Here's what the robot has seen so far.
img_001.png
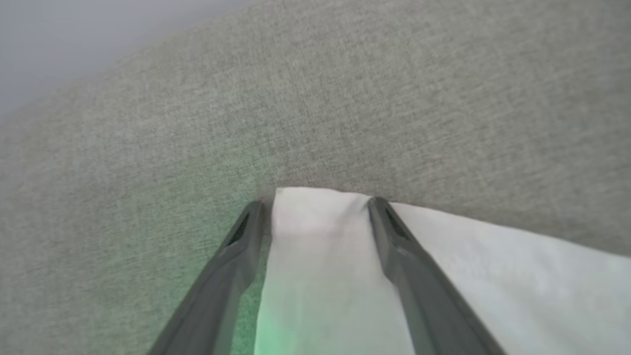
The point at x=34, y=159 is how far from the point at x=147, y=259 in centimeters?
Approximately 9 cm.
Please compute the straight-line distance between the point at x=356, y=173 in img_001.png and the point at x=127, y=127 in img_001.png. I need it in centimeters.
The distance is about 11 cm.
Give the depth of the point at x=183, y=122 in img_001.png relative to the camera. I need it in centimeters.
That's 12 cm.
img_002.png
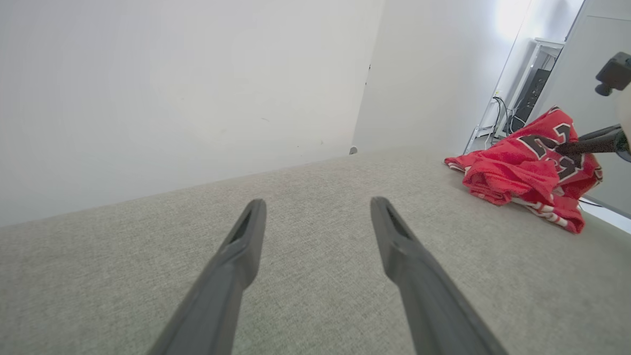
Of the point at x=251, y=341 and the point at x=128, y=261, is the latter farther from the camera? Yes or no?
yes
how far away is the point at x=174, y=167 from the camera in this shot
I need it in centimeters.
I'd estimate 38 cm.
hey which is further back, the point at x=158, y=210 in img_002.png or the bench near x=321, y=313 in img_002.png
The point at x=158, y=210 in img_002.png, by depth.
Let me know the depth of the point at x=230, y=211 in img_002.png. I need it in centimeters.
It's roughly 23 cm from the lens.
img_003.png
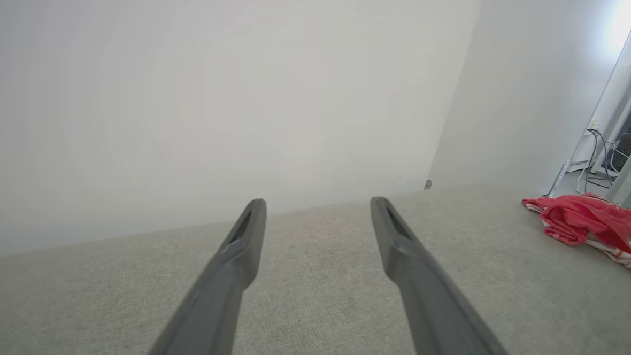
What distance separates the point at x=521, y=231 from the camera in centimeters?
32 cm or so.
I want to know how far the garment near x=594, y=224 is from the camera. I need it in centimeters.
About 31 cm.
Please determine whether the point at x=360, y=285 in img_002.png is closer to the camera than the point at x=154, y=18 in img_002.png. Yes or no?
yes
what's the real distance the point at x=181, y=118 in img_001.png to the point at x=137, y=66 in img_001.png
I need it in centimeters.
It's about 4 cm.
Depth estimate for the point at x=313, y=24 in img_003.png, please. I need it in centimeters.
39 cm or so.
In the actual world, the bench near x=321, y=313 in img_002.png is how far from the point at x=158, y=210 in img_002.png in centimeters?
I'd say 16 cm.
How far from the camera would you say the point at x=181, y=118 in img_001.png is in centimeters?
About 12 cm.
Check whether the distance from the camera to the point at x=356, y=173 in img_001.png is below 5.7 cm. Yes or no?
no
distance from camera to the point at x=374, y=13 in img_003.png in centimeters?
It's roughly 43 cm from the lens.
